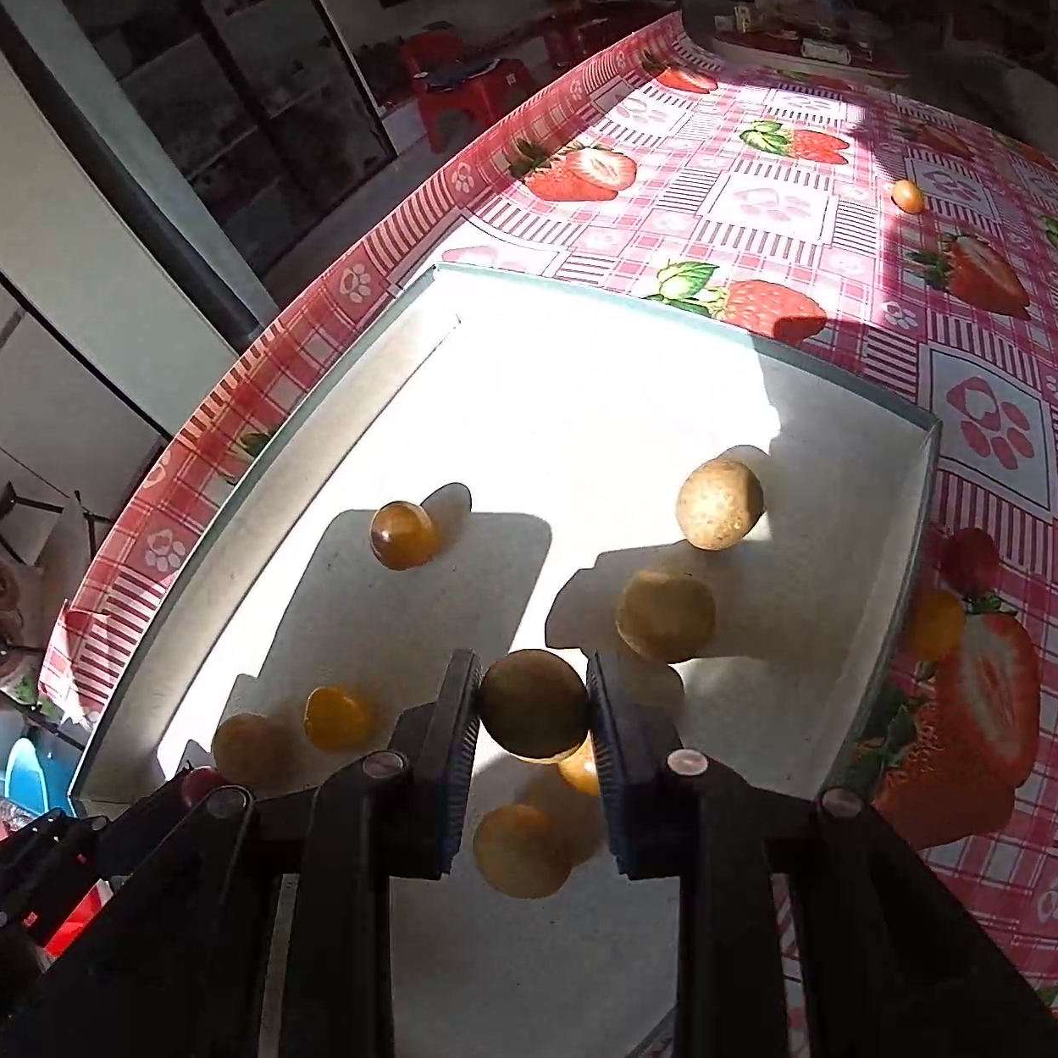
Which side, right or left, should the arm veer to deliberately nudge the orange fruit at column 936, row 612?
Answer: right
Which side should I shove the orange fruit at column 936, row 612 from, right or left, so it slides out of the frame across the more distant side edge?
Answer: right
